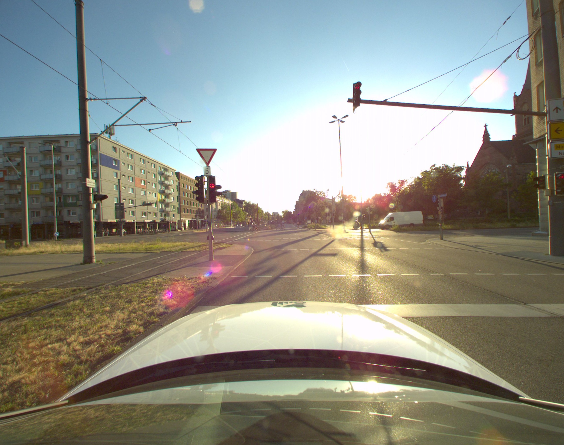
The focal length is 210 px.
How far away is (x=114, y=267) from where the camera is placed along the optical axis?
831 cm

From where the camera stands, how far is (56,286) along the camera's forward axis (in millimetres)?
5864

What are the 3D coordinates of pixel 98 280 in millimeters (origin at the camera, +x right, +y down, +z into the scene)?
(-5337, 1685, 6268)

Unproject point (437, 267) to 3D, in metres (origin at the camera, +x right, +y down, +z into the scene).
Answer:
(4.98, 1.43, 6.67)

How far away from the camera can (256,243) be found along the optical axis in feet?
51.6

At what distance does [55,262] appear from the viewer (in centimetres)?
950

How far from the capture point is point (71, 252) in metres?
12.9

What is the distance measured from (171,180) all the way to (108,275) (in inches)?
2864

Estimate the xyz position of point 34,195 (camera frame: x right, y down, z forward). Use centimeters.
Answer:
(-5086, -540, 4436)

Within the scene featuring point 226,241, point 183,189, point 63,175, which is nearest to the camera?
point 226,241

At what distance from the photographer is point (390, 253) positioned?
9684 millimetres

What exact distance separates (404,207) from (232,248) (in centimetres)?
7443

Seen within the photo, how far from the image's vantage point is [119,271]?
24.4 feet

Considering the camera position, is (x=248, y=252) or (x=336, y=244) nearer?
(x=248, y=252)

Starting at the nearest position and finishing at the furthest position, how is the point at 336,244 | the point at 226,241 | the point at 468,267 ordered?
the point at 468,267 < the point at 336,244 < the point at 226,241

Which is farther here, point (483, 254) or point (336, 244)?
point (336, 244)

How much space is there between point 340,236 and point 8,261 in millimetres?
20767

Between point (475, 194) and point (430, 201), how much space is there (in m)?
12.2

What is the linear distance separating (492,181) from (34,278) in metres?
59.6

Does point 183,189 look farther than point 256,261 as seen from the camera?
Yes

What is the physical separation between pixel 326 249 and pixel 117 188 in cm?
5504

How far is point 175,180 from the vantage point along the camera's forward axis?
7274 cm

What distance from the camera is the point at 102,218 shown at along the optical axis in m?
44.2
